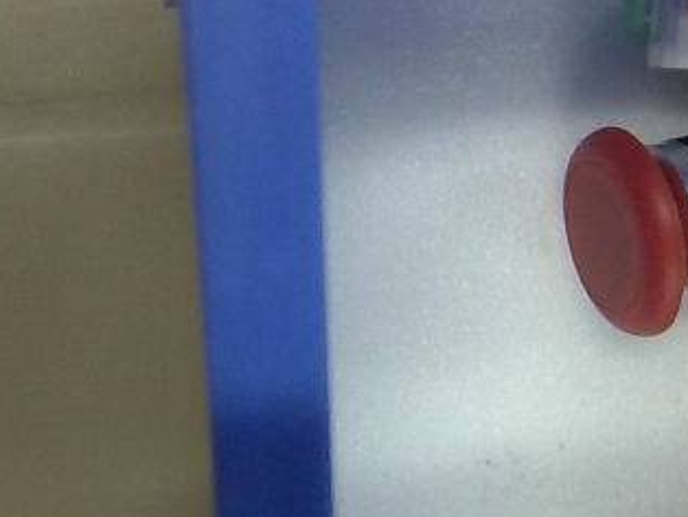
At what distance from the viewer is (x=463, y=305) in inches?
9.72

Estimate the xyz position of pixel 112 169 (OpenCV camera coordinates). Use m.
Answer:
(-0.056, -0.022, 0.243)

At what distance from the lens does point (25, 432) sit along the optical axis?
0.827 ft

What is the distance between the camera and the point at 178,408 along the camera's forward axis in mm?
256

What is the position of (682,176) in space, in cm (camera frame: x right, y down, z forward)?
(6.9, -1.7, 21.8)

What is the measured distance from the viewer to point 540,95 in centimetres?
24.0

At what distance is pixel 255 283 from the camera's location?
0.307 feet

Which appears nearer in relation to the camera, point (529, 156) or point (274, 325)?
point (274, 325)

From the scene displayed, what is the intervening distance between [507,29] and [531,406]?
0.091 meters

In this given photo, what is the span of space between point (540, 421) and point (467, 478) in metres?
0.023

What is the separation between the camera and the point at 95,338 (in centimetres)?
25.0

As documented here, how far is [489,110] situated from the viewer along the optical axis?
24.0 centimetres

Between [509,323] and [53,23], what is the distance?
131 mm

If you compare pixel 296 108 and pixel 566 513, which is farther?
pixel 566 513

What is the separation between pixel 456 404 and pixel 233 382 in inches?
6.36

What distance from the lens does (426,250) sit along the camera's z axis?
0.243 m

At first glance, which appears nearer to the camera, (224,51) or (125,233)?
(224,51)

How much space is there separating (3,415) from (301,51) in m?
0.190

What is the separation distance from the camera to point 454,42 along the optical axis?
0.238 meters

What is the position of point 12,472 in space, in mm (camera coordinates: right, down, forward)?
(-85, 55, 253)

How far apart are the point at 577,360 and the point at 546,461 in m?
0.027
